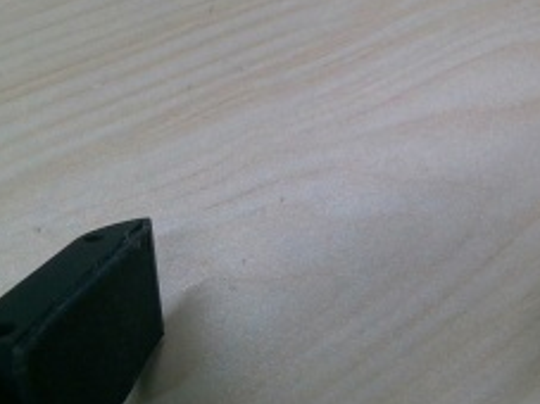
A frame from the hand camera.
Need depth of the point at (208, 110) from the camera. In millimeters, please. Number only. 128
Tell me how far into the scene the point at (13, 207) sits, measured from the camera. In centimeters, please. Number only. 12.1
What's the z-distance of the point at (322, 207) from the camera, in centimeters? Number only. 11.1
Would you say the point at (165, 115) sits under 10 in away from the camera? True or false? True.
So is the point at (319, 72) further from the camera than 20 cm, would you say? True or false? False.
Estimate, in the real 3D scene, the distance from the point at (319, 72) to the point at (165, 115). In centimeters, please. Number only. 3.9
